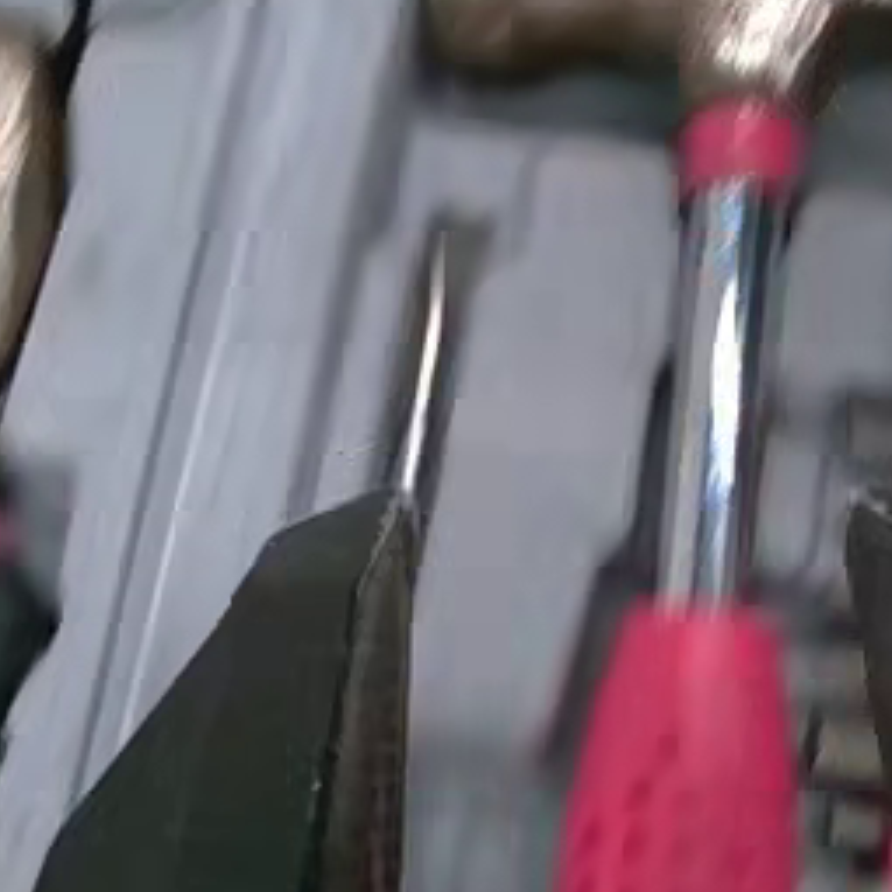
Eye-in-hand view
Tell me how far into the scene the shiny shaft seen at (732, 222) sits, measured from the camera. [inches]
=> 6 in.
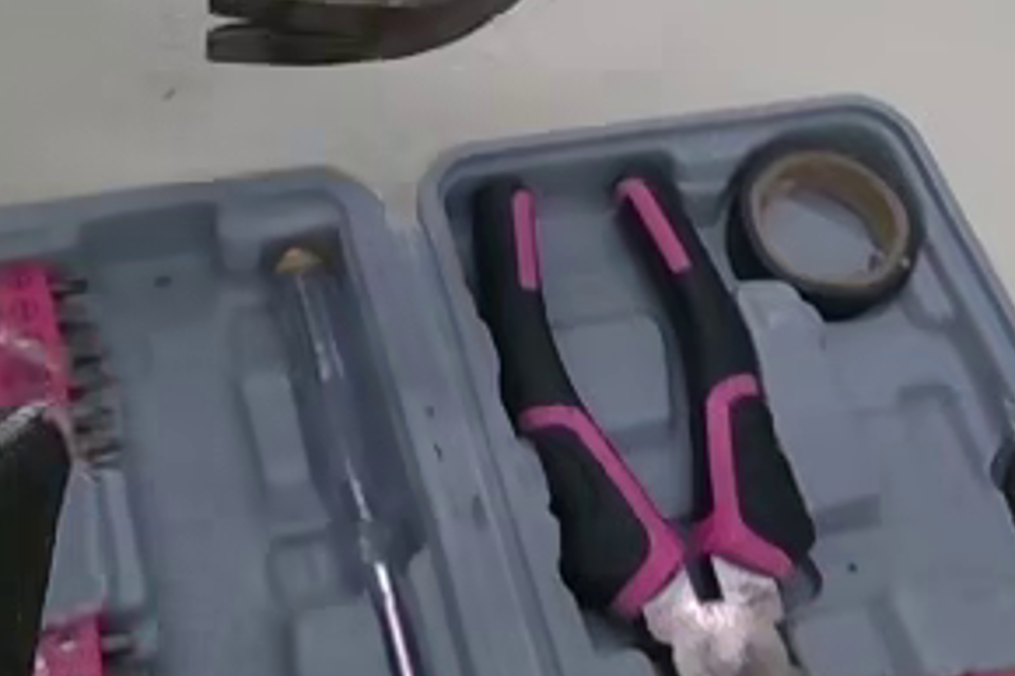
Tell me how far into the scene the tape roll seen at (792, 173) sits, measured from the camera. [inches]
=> 12 in.
